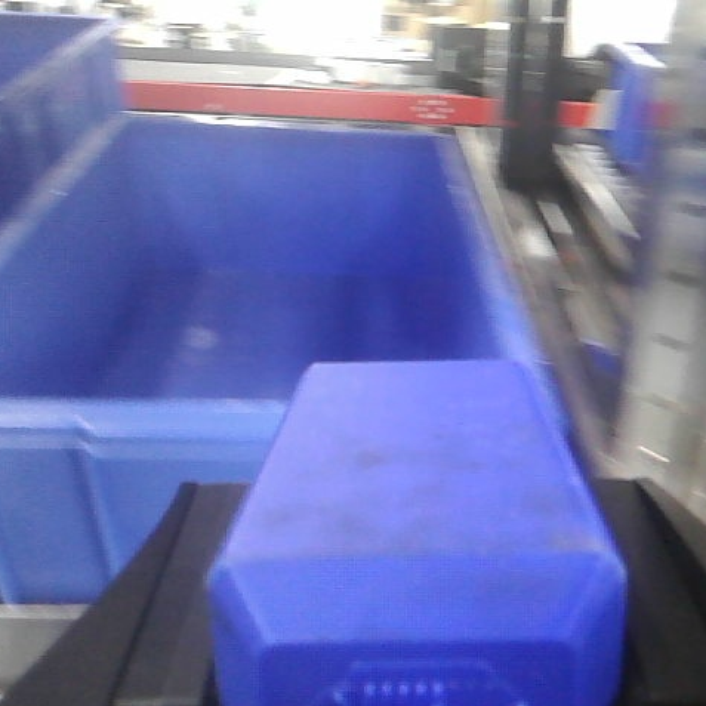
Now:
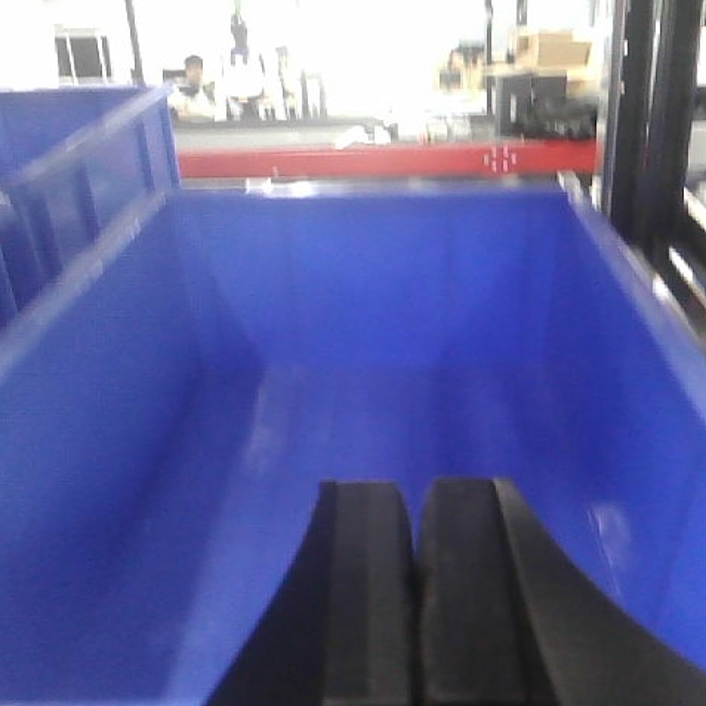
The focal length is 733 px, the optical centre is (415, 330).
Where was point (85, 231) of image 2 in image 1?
[47, 147]
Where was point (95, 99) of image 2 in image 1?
[46, 29]
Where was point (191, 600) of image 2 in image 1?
hidden
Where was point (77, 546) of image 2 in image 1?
[58, 379]
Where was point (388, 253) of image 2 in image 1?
[304, 181]
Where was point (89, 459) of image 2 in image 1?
[66, 318]
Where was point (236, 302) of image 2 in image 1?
[177, 215]
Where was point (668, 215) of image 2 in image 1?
[549, 166]
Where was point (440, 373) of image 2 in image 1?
[344, 281]
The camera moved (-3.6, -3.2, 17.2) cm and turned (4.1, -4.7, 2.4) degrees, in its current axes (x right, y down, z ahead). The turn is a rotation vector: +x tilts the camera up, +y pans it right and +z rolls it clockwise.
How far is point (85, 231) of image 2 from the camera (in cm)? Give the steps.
Same point in image 1: (47, 147)
Lens distortion: small
Without the rotation = (47, 147) rotated by (-4.1, 4.7, -2.4) degrees = (118, 221)
Parallax in x = 118 - 85 = 33 px
Pixels from centre = 118 - 415 = -297 px
Depth = (focal length · move right - pixels from centre · move ahead) / parallax = (733 · (-3.6) - (-297) · 17.2) / 33 = (-2638.8 - (-5108.4)) / 33 = 2469.6 / 33 = 74.8 cm
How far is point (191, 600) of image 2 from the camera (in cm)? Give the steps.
Same point in image 1: hidden, so can't triangulate
Depth by eye ≈ 43.9 cm
